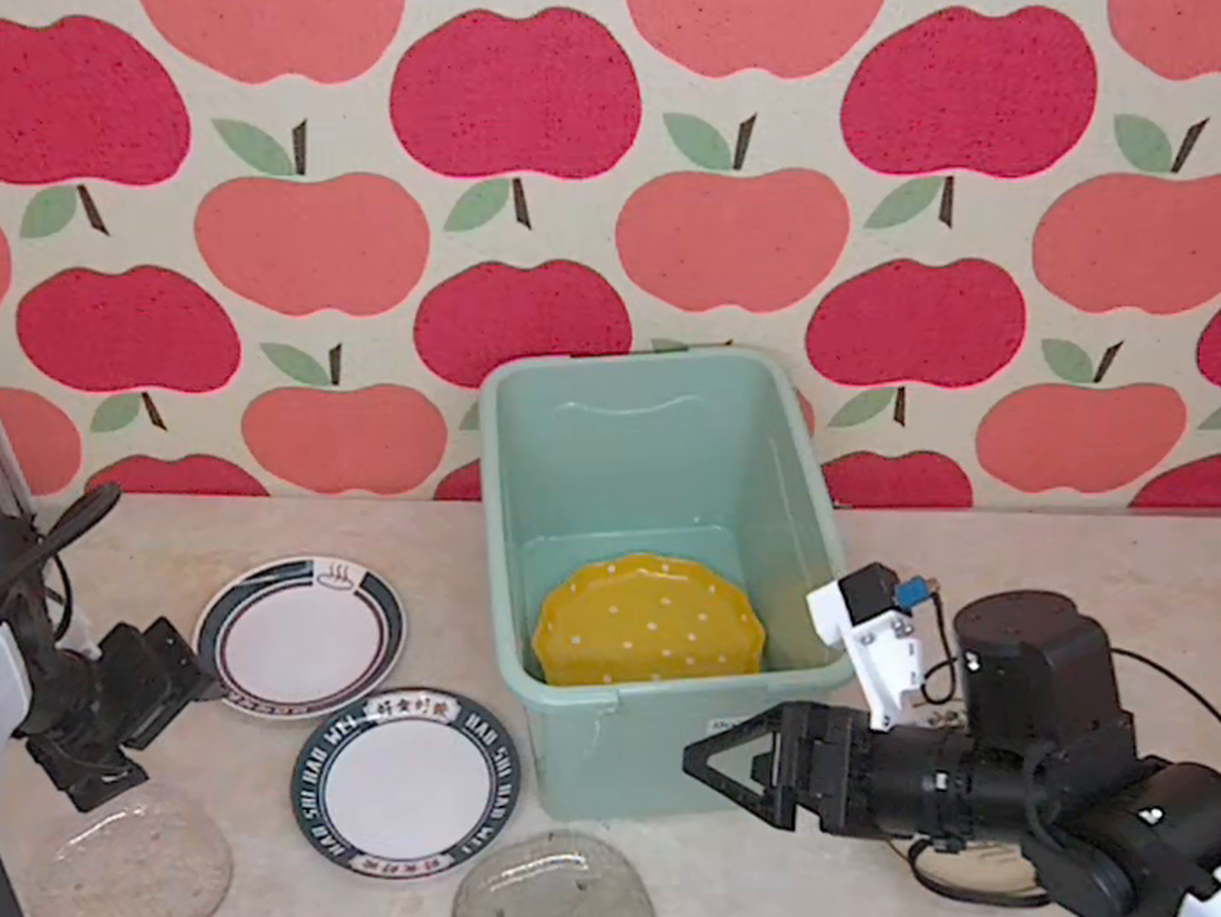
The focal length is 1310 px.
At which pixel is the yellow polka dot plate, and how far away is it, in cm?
(616, 622), 114.1 cm
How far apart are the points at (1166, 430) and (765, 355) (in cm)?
39.5
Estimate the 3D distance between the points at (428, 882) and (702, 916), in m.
0.206
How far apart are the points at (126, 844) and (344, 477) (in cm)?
41.3
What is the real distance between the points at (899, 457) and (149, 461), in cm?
70.5
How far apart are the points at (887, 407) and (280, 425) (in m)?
0.553
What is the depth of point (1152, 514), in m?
1.258
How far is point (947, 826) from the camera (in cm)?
66.0
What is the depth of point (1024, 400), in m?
1.181
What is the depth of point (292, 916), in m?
0.977
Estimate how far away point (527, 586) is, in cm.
117.4
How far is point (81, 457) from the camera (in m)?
1.232
